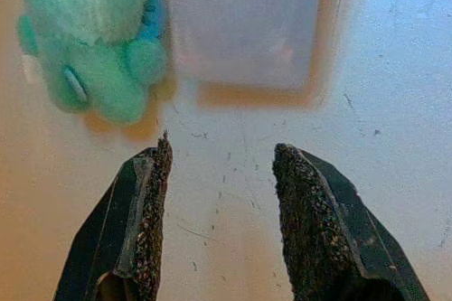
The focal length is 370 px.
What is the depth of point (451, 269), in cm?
13.1
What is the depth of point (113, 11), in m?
0.147
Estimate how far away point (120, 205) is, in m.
0.081
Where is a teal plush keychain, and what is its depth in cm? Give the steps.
Pixel: (98, 44)
Edge pixels: (25, 12), (164, 12)
Size in pixels = 164 - 25 = 139 px
Real size ~ 5.8 cm
Distance = focal length * real size / size in pixels = 370 * 5.8 / 139 = 15.4 cm
